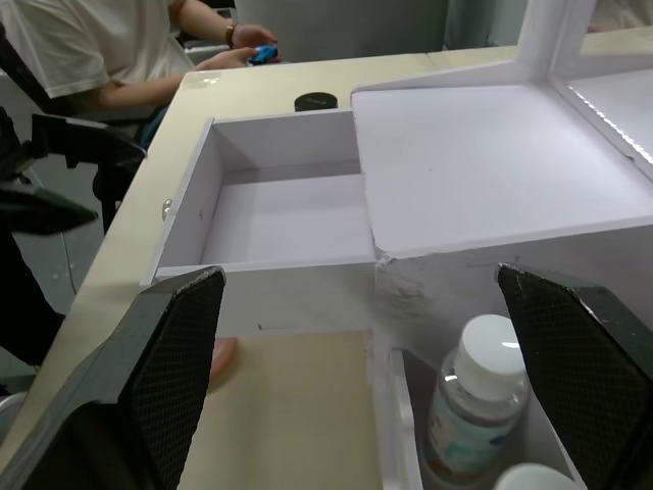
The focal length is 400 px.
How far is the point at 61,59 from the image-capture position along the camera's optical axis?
875 millimetres

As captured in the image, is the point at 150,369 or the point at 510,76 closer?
the point at 150,369

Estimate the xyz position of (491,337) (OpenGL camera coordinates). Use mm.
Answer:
(56, -33, -137)

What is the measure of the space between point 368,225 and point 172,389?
0.122 metres

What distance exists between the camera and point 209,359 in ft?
0.290

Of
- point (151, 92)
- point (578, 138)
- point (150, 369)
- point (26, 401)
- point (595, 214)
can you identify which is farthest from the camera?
point (151, 92)

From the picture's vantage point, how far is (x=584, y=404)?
70 millimetres

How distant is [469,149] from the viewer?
21.4 cm

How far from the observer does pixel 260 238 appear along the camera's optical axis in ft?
0.799

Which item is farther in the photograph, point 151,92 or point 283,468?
point 151,92

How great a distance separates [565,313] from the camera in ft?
0.245

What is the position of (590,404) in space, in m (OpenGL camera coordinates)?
(0.045, -0.028, -0.069)

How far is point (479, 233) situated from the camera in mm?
163

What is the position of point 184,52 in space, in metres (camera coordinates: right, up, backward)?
(-0.393, 0.516, -1.088)

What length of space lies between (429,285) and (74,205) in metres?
0.194

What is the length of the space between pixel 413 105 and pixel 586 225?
0.136 meters

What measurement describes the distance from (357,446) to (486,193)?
15.2 centimetres

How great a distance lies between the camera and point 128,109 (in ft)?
3.033

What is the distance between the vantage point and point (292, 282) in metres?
0.178

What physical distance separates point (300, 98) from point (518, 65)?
0.304 metres

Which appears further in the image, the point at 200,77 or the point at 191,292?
the point at 200,77

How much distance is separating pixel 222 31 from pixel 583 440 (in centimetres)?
121.2

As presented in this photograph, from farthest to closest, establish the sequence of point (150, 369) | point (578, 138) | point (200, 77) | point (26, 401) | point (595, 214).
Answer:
point (200, 77) > point (26, 401) > point (578, 138) > point (595, 214) > point (150, 369)
